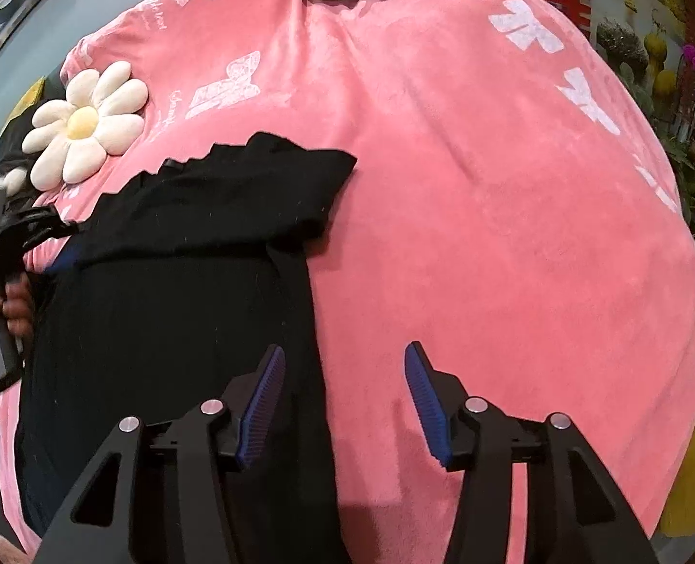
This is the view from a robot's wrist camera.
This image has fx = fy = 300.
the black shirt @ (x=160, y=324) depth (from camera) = 7 in
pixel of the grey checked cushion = not in view
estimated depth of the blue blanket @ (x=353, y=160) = not in this picture
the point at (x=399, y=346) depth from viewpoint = 7 in
